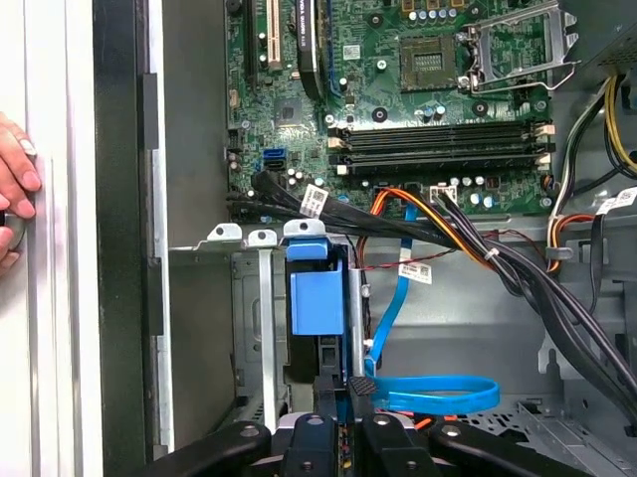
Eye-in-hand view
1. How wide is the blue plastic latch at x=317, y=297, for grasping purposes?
0.8 inches
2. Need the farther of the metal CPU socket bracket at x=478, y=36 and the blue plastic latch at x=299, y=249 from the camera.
the metal CPU socket bracket
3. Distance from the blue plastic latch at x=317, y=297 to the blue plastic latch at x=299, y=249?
0.8 inches
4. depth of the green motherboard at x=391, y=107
11.9 inches
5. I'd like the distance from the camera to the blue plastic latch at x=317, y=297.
6.4 inches
